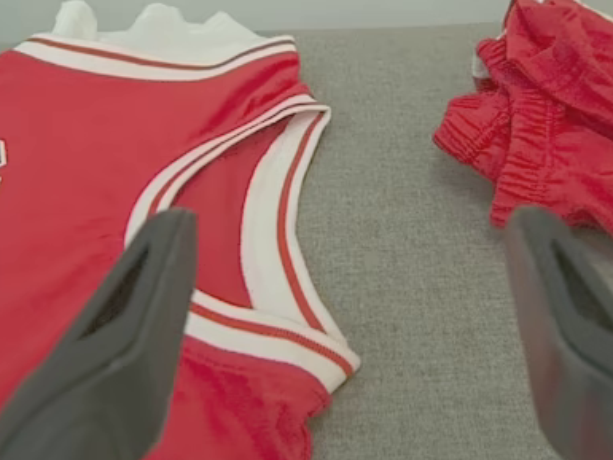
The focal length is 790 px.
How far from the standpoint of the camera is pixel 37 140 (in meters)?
0.361

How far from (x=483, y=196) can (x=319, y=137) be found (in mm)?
78

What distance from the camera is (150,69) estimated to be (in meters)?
0.394

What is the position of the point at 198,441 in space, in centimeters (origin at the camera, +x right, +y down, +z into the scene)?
(-3.1, 6.0, 23.4)

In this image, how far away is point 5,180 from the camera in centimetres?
33.8

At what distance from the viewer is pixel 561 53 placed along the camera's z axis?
0.291m

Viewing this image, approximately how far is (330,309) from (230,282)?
0.037 m

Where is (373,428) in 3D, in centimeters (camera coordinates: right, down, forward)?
(2.0, 5.9, 23.9)

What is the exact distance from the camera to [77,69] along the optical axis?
398 millimetres

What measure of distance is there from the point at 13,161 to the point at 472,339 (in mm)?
214

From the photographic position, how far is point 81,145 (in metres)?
0.355

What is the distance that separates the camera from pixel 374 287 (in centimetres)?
27.8

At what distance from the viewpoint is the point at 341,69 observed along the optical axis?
408 millimetres

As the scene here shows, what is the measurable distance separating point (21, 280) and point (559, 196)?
19.2 centimetres

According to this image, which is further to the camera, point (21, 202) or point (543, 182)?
point (21, 202)

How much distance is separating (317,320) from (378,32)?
0.243 metres

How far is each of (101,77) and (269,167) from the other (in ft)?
0.385

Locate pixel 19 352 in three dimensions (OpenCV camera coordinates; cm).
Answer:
(-9.1, 3.9, 26.3)

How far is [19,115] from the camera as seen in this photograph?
37.8cm

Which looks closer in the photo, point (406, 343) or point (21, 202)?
point (406, 343)
